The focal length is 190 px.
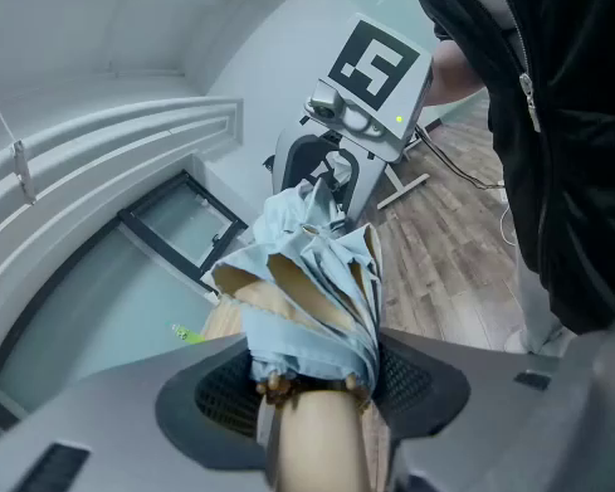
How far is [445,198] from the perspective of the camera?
1303 mm

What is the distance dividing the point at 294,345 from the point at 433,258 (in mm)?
1325

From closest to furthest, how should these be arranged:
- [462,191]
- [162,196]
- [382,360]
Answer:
[382,360]
[462,191]
[162,196]

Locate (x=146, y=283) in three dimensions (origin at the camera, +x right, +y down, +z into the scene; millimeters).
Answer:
(-1295, 325, 1263)

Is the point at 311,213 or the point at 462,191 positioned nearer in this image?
the point at 311,213

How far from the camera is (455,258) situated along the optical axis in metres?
0.991

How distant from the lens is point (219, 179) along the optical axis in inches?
75.34

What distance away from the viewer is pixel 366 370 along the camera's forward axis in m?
0.085

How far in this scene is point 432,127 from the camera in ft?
6.502

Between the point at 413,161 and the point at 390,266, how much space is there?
141.9 centimetres

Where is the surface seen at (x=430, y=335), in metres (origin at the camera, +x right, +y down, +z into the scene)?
(0.642, 0.478, 0.856)

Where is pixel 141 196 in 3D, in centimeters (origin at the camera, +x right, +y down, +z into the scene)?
(-154.2, -43.0, 139.7)

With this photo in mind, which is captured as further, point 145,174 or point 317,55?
point 317,55

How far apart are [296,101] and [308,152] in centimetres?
254.2

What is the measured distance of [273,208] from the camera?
0.185 meters

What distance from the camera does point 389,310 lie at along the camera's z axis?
114.0 cm

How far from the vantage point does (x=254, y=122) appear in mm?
2297

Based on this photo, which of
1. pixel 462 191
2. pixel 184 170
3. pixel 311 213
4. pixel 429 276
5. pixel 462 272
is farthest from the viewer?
pixel 184 170

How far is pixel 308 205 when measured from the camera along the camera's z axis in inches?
7.00

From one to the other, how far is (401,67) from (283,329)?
0.184 metres

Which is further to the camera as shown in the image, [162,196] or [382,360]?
[162,196]

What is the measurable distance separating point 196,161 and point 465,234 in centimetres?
251.6

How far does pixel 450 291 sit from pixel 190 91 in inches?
142.91
